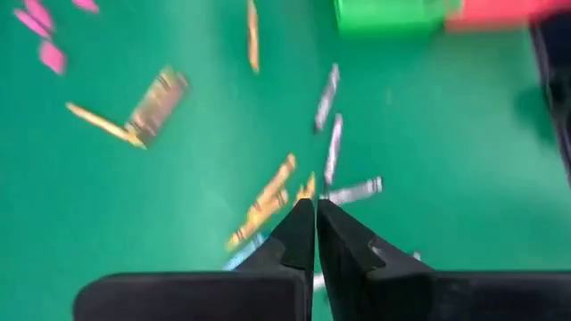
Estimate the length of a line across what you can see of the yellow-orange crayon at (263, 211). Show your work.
Physical size ≈ 9.4 cm
Edge pixels: (226, 246), (286, 191)
Size in the image = √((286 - 226)² + (246 - 191)²) = 81 px
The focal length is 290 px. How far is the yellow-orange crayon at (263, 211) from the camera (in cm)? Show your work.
Depth = focal length · physical size / size in the image = 290 · 9.4 / 81 = 33.7 cm
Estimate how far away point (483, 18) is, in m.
0.39
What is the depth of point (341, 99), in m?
0.37
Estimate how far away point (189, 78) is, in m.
0.36
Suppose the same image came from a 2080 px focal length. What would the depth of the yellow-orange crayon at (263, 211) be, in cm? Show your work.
Depth = focal length · physical size / size in the image = 2080 · 9.4 / 81 = 241.4 cm
